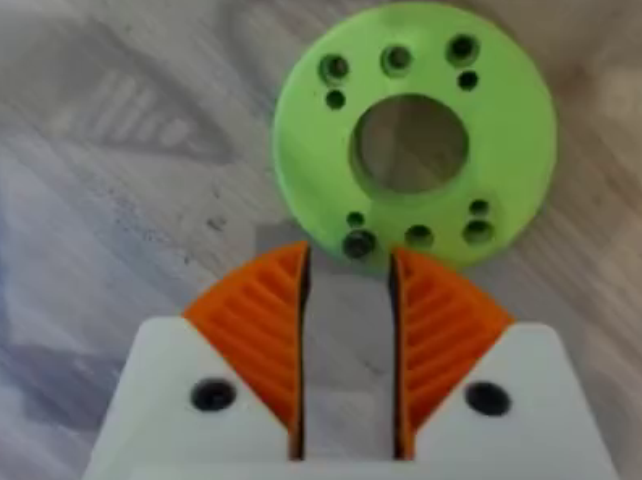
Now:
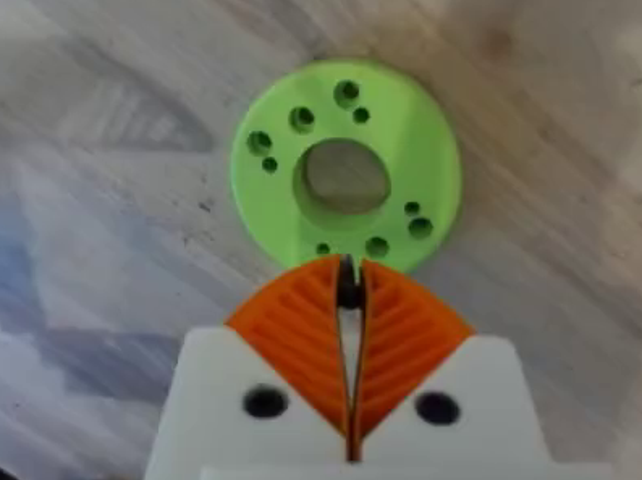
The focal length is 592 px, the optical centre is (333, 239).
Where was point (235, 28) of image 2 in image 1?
[276, 26]
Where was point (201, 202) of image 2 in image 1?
[210, 219]
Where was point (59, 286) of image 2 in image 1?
[30, 299]
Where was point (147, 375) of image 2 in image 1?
hidden
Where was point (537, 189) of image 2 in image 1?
[596, 244]
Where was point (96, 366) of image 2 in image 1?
[62, 392]
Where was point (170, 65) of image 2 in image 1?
[195, 60]
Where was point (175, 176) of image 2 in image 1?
[183, 187]
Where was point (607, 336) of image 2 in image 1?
out of view
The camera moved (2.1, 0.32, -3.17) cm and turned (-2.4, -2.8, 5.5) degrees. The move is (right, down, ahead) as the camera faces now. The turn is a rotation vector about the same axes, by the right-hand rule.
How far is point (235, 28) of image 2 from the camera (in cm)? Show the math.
In image 1: (276, 26)
Lens distortion: small
With the camera's turn undone = (276, 26) rotated by (2.4, 2.8, -5.5) degrees = (283, 4)
Parallax in x = 283 - 235 = 48 px
Pixels from centre = 283 - 333 = -50 px
Depth = (focal length * move right - pixels from centre * move ahead) / parallax = (592 * 2.1 - (-50) * (-3.17)) / 48 = (1243.2 - 158.5) / 48 = 1084.7 / 48 = 22.6 cm
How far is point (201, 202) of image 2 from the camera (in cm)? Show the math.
In image 1: (210, 219)
Lens distortion: small
With the camera's turn undone = (210, 219) rotated by (2.4, 2.8, -5.5) degrees = (237, 205)
Parallax in x = 237 - 201 = 36 px
Pixels from centre = 237 - 333 = -96 px
Depth = (focal length * move right - pixels from centre * move ahead) / parallax = (592 * 2.1 - (-96) * (-3.17)) / 36 = (1243.2 - 304.32) / 36 = 938.88 / 36 = 26.1 cm
